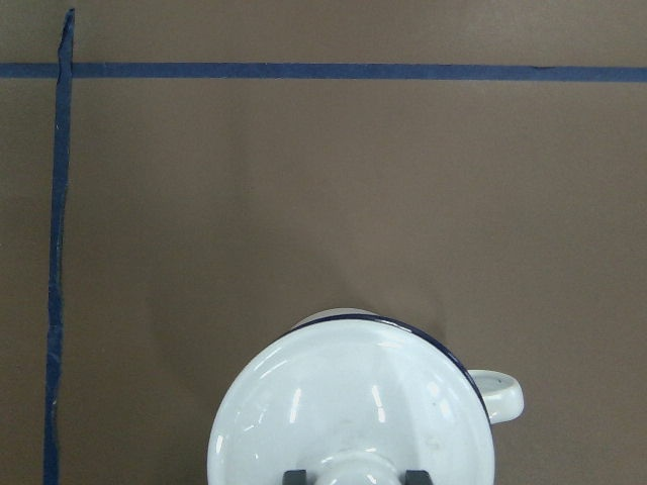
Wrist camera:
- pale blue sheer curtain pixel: no pale blue sheer curtain in this image
- white round knobbed lid in view: true
